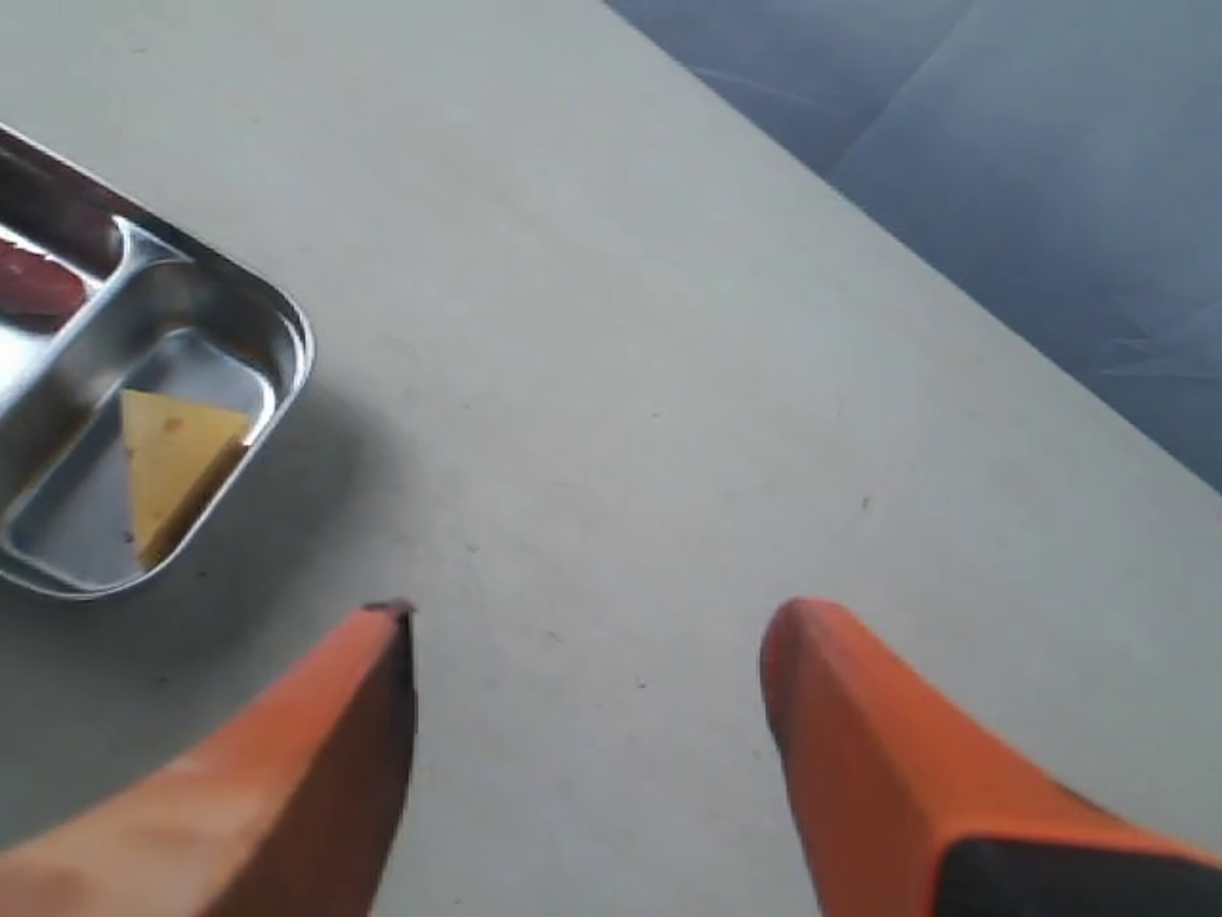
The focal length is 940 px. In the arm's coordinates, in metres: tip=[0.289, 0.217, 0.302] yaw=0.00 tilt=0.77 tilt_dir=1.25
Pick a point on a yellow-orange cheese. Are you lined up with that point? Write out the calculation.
Yellow-orange cheese: at (184, 444)
Where the gripper would land if lowered straight down: (368, 746)
Offset right in the image ~ -0.089 m
Offset up in the image ~ 0.114 m
Image right, in the arm's axes = (cos(yaw), sin(yaw)) = (cos(0.00), sin(0.00)) = (1.000, 0.000)
Image up, in the arm's axes = (-sin(yaw), cos(yaw)) = (0.000, 1.000)
Move = offset right * image right + offset up * image up = -0.089 * (1.000, 0.000) + 0.114 * (0.000, 1.000) = (-0.089, 0.114) m
Goal = tip + move = (0.289, 0.217) + (-0.089, 0.114) = (0.200, 0.331) m
Distance to move = sqrt((-0.089)**2 + 0.114**2) = 0.145 m
Lined up (within 0.02 m)? 0.145 >= 0.02, so no
